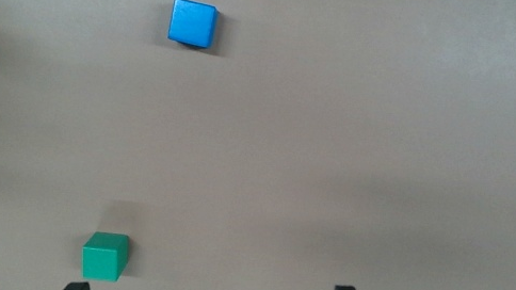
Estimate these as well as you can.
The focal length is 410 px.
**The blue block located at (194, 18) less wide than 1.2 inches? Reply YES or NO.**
NO

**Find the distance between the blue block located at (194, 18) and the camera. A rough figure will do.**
20 inches

